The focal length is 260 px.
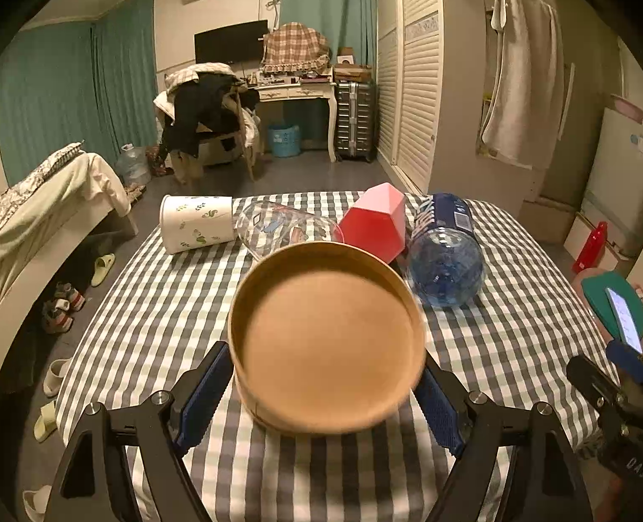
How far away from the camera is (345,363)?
93 mm

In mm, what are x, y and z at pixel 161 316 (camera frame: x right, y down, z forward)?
(-145, 48, 198)

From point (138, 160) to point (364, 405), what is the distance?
8.751 ft

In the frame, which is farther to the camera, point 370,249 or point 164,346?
point 370,249

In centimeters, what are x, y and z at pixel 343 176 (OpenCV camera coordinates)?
(15.8, -61.6, 180.5)

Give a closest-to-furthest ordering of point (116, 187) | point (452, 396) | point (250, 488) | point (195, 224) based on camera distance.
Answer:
1. point (452, 396)
2. point (250, 488)
3. point (195, 224)
4. point (116, 187)

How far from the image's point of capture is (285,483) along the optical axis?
10.3cm

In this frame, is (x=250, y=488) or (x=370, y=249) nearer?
(x=250, y=488)

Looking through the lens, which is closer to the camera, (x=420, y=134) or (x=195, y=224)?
(x=195, y=224)

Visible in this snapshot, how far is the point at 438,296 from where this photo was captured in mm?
199

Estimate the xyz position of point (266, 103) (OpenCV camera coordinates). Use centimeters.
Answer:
(-50.0, -146.5, 204.6)

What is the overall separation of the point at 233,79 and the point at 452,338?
1.642m

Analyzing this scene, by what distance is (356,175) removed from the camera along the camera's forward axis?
1.812 m

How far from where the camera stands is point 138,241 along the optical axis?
1.223m

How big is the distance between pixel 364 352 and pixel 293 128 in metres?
2.301

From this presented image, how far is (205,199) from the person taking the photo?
0.836 ft

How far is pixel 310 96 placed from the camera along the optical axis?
1703mm

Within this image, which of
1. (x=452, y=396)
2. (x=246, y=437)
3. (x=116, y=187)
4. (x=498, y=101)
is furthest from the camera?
(x=116, y=187)

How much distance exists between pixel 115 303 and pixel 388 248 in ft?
0.943

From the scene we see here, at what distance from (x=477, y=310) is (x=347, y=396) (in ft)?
0.565

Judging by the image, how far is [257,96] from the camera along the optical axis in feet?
4.843

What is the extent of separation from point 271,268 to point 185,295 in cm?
15.2

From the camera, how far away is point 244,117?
1426 millimetres
